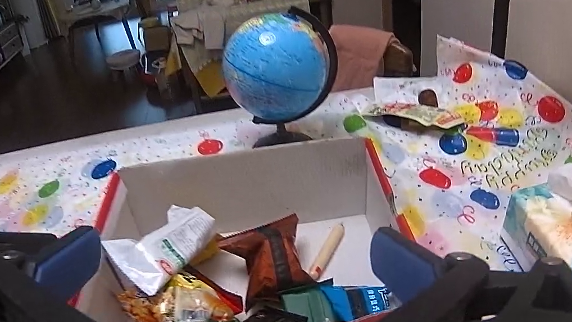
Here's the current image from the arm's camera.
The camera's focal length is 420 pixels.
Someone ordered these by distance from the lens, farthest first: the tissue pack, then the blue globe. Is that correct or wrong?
wrong
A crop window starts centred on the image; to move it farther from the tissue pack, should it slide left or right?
left
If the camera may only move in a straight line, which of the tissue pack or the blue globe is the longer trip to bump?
the blue globe
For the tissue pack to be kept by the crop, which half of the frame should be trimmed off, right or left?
left
